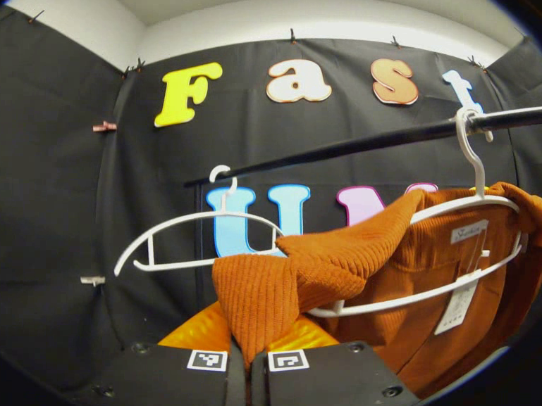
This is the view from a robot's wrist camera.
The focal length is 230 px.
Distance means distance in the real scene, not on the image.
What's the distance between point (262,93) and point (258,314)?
Approximately 0.812 m
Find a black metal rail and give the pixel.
(397,135)
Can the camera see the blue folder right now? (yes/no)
No
